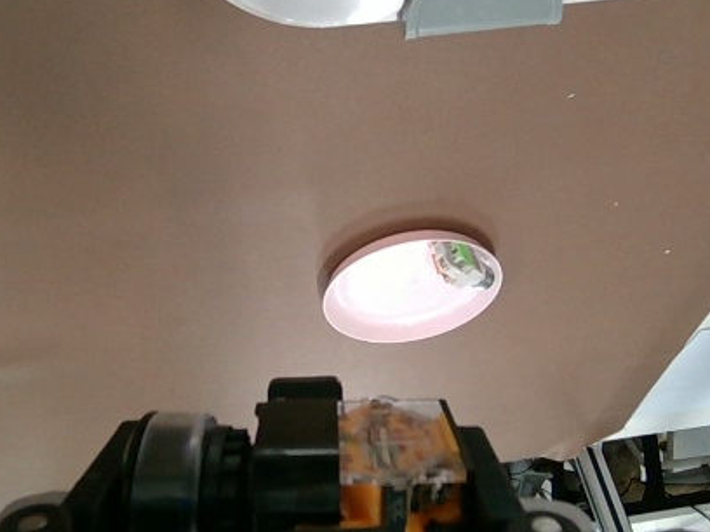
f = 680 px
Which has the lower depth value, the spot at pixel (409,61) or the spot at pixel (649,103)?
The spot at pixel (409,61)
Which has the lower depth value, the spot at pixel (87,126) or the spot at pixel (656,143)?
The spot at pixel (87,126)
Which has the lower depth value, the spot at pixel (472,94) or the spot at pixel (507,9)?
The spot at pixel (507,9)
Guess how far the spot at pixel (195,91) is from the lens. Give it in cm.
Approx. 46.0 cm
